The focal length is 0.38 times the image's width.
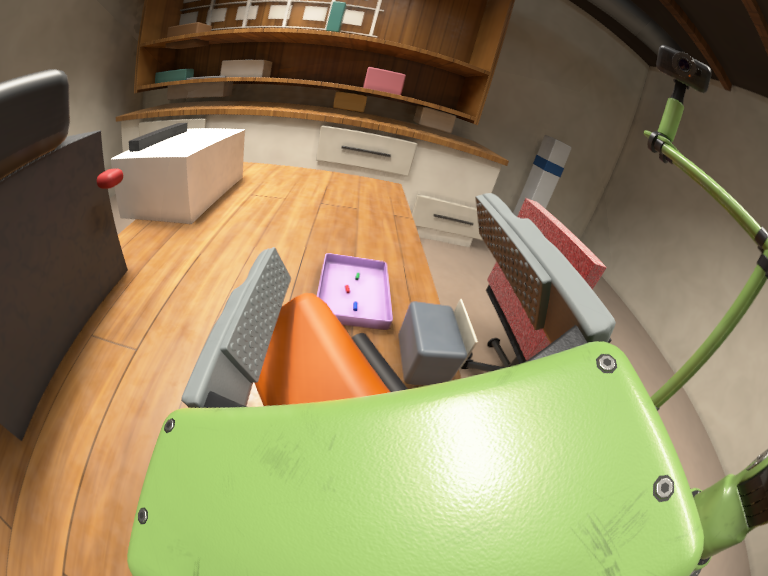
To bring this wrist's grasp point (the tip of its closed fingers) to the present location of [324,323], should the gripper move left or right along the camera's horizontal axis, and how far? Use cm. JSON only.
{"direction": "left", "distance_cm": 2.7}

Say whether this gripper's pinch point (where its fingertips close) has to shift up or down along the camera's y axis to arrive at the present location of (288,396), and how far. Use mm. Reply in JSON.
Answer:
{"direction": "down", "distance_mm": 76}

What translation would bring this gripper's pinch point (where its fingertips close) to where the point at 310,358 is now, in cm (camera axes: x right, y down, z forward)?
(-3.2, 5.9, -1.0)

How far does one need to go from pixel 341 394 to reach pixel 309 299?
0.196 ft

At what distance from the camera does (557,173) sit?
2720mm

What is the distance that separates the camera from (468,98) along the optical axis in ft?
7.372

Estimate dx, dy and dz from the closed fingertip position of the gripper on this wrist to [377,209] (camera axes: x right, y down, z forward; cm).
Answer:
(-2.1, -28.0, 95.4)

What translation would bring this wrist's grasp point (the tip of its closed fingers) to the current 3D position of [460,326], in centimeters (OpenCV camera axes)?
(14.4, 9.6, 37.2)

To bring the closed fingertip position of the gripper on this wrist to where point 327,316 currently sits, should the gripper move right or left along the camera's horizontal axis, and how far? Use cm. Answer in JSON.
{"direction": "left", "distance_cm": 2.6}

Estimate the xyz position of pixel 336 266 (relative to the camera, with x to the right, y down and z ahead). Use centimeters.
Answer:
(-12.2, -5.5, 73.8)

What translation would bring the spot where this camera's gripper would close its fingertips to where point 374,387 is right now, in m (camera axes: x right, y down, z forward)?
(0.000, 0.069, -0.019)

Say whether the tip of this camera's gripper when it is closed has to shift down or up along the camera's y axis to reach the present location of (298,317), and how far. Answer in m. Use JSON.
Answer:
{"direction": "down", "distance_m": 0.041}

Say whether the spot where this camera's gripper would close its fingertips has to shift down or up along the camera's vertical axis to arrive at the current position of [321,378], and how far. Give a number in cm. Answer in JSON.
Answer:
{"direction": "down", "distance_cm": 6.7}

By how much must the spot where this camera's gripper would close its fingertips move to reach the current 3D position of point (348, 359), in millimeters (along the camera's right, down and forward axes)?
(-13, 59, -11)

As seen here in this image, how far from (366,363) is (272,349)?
0.164 ft

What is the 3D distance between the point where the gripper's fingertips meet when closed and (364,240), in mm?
750

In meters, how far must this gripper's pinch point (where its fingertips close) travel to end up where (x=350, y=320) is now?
0.447

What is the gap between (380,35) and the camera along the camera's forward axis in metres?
2.051

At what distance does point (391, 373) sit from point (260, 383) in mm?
81

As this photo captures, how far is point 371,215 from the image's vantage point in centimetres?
104.1
